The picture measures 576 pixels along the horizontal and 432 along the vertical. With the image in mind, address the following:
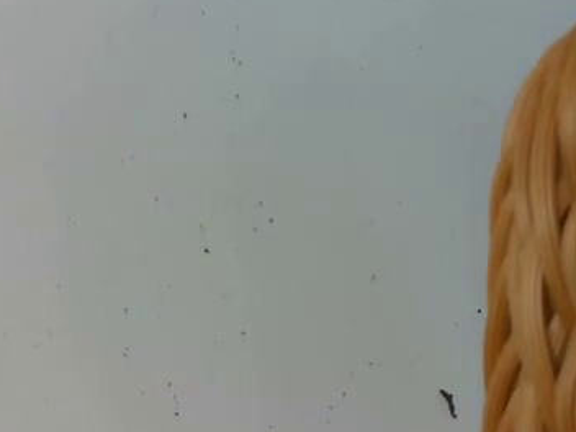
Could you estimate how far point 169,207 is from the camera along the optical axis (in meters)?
0.260

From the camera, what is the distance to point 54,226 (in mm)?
261

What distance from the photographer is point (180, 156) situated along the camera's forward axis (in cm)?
26.1

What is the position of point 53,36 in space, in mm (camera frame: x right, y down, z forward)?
(-64, -48, 275)

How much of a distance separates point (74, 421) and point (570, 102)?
0.181 m

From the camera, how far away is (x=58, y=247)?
26.0 cm

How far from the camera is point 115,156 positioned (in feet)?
0.869

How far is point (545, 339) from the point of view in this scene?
10.6 centimetres

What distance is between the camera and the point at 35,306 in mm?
256

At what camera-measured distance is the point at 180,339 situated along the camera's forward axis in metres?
0.255

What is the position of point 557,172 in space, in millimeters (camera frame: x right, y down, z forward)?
(28, -4, 107)

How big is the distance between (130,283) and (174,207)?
0.076 ft

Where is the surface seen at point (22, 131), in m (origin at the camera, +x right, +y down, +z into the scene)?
(-0.070, -0.022, 0.265)

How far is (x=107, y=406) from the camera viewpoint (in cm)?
25.5
